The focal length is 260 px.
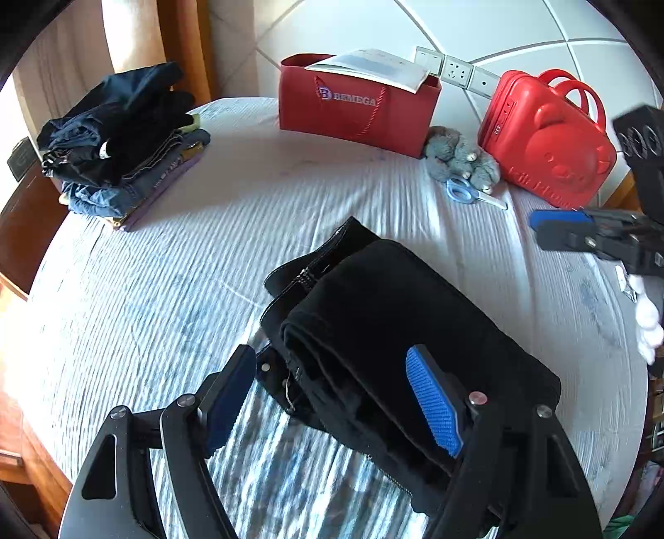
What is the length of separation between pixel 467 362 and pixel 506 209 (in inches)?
13.43

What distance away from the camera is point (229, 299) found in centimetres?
26.7

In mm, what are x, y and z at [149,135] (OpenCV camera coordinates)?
(-273, -222, 266)

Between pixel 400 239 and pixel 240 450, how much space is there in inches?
11.87

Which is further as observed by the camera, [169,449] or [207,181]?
[207,181]

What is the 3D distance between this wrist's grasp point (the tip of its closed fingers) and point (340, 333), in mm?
49

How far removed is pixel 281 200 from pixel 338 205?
8.1cm

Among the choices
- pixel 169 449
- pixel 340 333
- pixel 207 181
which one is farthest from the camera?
pixel 207 181

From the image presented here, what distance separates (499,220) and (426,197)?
139 millimetres

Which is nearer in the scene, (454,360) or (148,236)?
(454,360)

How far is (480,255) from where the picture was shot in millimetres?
311

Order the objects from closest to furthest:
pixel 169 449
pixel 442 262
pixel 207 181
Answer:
1. pixel 169 449
2. pixel 442 262
3. pixel 207 181

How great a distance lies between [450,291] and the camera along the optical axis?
0.210m

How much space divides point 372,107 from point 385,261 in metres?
0.292

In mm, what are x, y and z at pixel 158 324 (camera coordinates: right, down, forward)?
(-201, 50, 249)

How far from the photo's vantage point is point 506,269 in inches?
11.96

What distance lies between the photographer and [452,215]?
1.130 feet

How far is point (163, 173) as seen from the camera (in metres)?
0.320

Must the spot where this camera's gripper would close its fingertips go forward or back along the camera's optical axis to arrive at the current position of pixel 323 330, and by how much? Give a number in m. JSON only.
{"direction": "forward", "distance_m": 0.047}

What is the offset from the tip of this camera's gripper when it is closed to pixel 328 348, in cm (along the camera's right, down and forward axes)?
(0.0, 1.1, 4.1)

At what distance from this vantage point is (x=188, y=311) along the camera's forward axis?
0.258m

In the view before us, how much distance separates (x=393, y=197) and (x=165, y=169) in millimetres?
366

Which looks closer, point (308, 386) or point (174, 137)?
point (308, 386)

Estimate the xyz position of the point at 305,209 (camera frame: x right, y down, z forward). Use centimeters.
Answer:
(-3.3, -9.9, 33.4)

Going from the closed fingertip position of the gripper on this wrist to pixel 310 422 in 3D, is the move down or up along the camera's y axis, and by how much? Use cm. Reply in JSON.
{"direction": "down", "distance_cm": 9.2}

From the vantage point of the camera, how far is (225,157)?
1.295ft

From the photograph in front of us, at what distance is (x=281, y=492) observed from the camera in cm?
17.3
